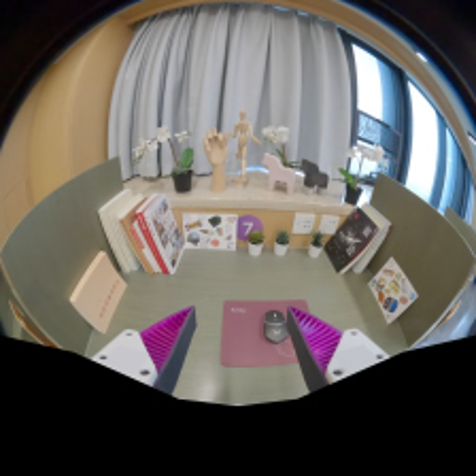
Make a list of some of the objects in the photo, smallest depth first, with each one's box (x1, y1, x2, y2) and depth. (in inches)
- beige book: [70, 251, 128, 334]; 16.5 in
- pink mouse pad: [221, 300, 308, 368]; 17.0 in
- dark gray computer mouse: [264, 310, 289, 342]; 17.3 in
- red book: [136, 193, 170, 274]; 20.2 in
- red book: [142, 193, 185, 274]; 23.7 in
- wooden hand model: [204, 128, 230, 193]; 24.3 in
- black book: [325, 206, 378, 274]; 26.1 in
- small potted plant: [168, 132, 193, 193]; 26.4 in
- white orchid in black pot: [134, 125, 193, 193]; 26.5 in
- wooden mannequin figure: [234, 110, 261, 185]; 26.6 in
- small potted plant: [340, 168, 363, 204]; 26.6 in
- black horse figurine: [302, 159, 329, 189]; 27.1 in
- pink horse figurine: [261, 153, 295, 193]; 27.6 in
- small potted plant: [249, 230, 264, 255]; 27.9 in
- small potted plant: [274, 232, 289, 255]; 28.3 in
- small potted plant: [308, 232, 323, 257]; 29.2 in

